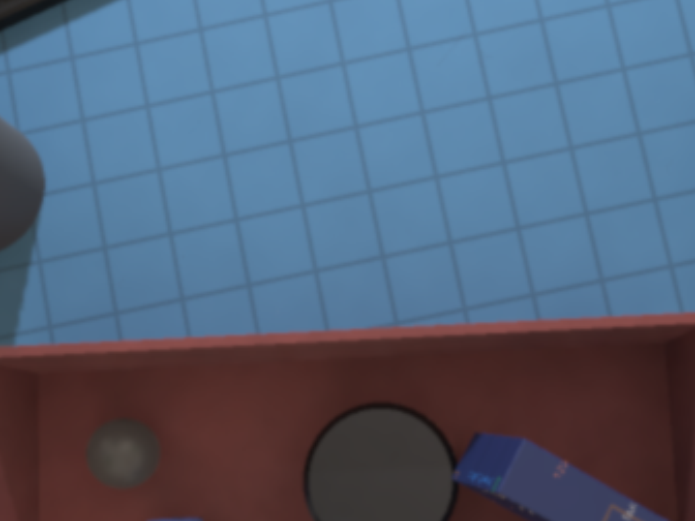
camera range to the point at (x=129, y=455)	433 mm
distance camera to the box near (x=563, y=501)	353 mm
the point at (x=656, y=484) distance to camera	433 mm
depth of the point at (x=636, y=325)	386 mm
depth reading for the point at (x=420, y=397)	460 mm
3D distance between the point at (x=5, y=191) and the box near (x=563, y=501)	349 mm
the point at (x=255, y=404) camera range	469 mm
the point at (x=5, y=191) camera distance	478 mm
